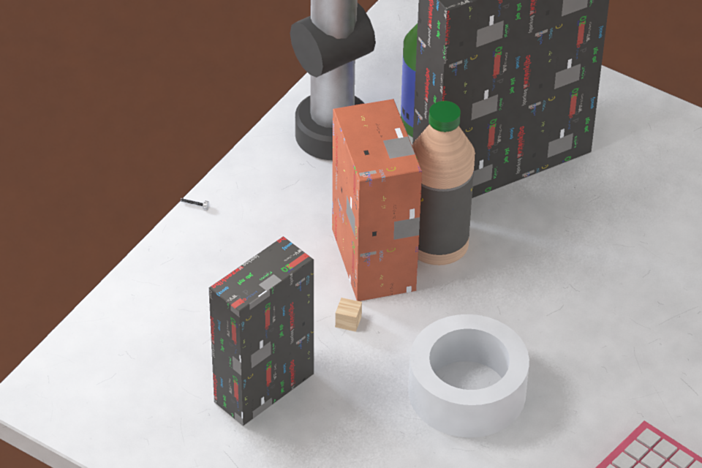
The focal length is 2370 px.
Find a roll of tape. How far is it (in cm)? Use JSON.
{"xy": [463, 404], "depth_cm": 219.5}
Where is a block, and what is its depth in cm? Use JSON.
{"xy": [348, 314], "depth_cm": 230.6}
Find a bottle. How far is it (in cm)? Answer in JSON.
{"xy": [444, 186], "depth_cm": 230.0}
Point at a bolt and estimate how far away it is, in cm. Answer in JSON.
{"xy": [204, 204], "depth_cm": 242.5}
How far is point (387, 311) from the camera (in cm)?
233.8
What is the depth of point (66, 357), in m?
2.292
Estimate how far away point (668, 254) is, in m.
2.395
